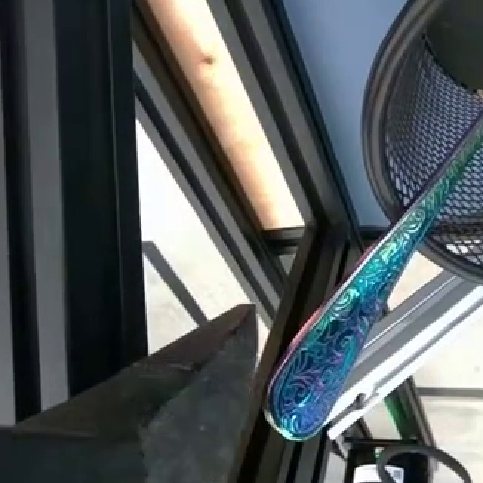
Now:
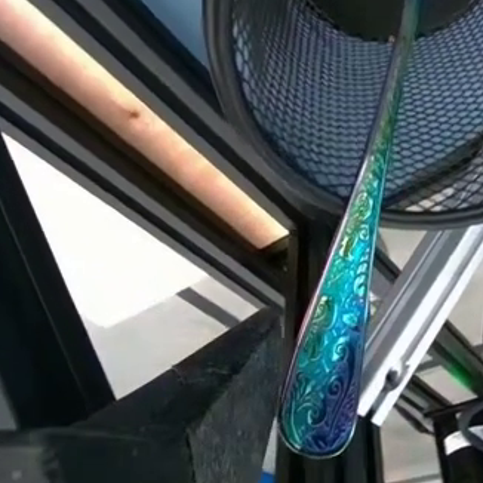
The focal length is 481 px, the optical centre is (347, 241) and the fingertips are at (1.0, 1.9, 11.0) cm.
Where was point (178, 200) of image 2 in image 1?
[212, 155]
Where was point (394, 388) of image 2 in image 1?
[359, 409]
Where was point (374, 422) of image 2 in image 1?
[328, 436]
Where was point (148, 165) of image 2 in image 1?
[199, 112]
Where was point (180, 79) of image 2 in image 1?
[278, 55]
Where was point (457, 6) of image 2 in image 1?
out of view
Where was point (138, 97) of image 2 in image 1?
[228, 49]
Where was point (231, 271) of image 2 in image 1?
[232, 240]
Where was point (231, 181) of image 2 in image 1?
[274, 157]
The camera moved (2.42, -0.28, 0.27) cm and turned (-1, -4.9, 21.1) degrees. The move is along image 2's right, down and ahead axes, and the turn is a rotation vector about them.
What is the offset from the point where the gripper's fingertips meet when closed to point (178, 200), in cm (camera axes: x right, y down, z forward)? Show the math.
Same point in image 1: (212, 155)
Lens distortion: small
With the camera's turn undone = (212, 155) rotated by (1, 4.9, -21.1) degrees = (232, 194)
Disparity in x = 232 - 178 = 54 px
Pixels from centre = 232 - 347 = -115 px
Depth = (focal length * move right - pixels from centre * move ahead) / disparity = (481 * 2.42 - (-115) * 0.27) / 54 = (1164.02 - (-31.05)) / 54 = 1195.07 / 54 = 22.1 cm
Right of the camera = (x - centre x) * depth / focal length = (178 - 347) * 22.1 / 481 = -7.8 cm
Down from the camera = (y - centre y) * depth / focal length = (200 - 241) * 22.1 / 481 = -1.9 cm
From the fingertips = (right, down, depth) - fingertips = (-7.8, -1.9, 22.1) - (1.0, 1.9, 11.0) = (-8.8, -3.8, 11.1) cm
Is that point where the fingertips would close? no
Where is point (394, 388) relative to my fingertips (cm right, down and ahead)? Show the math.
Same point in image 1: (359, 409)
Lens distortion: small
With the camera's turn undone = (359, 409) rotated by (1, 4.9, -21.1) degrees = (458, 378)
Disparity in x = 458 - 394 = 64 px
Pixels from centre = 458 - 347 = 111 px
Depth = (focal length * move right - pixels from centre * move ahead) / disparity = (481 * 2.42 - 111 * 0.27) / 64 = (1164.02 - 29.97) / 64 = 1134.05 / 64 = 17.7 cm
Right of the camera = (x - centre x) * depth / focal length = (394 - 347) * 17.7 / 481 = 1.7 cm
Down from the camera = (y - centre y) * depth / focal length = (388 - 241) * 17.7 / 481 = 5.4 cm
From the fingertips = (right, down, depth) - fingertips = (1.7, 5.4, 17.7) - (1.0, 1.9, 11.0) = (0.7, 3.5, 6.7) cm
Is that point where the fingertips would close? no
